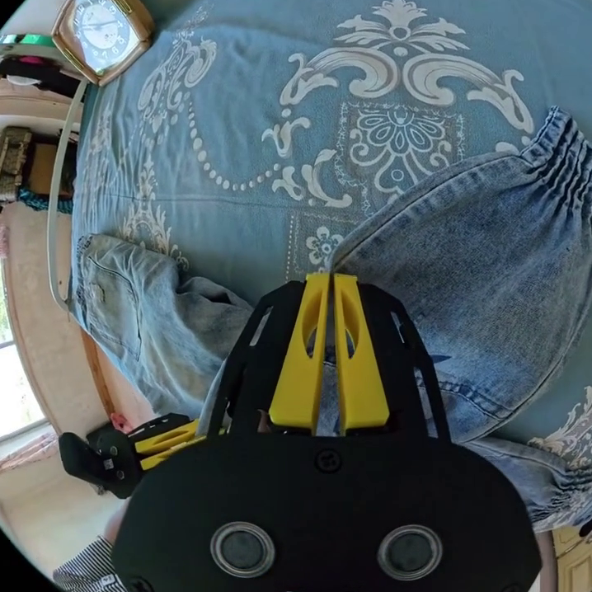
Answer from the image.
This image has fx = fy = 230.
(1) Judging from the image, how far is the point at (153, 153) from the point at (398, 179)?
[A] 10.8cm [B] 21.1cm [C] 41.0cm [D] 5.6cm
Solution: C
(2) Estimate how far from the lens the point at (357, 132) is.
[A] 5.8cm [B] 3.3cm [C] 10.2cm [D] 17.9cm
Solution: D
(3) closest to cam between the point at (153, 153) and the point at (156, 317)?
[A] the point at (156, 317) [B] the point at (153, 153)
Solution: A
(4) How far away does the point at (189, 126) sit from the point where this was shot?
[A] 12.7cm [B] 27.7cm [C] 131.6cm [D] 60.4cm
Solution: B
(5) Estimate, in the real 3D scene, the distance from the point at (420, 285) to the point at (217, 106).
[A] 34.2cm [B] 68.3cm
Solution: A
(6) Any idea how far the point at (189, 126) is from the point at (357, 132)?
[A] 26.4cm [B] 8.4cm [C] 14.9cm
Solution: A
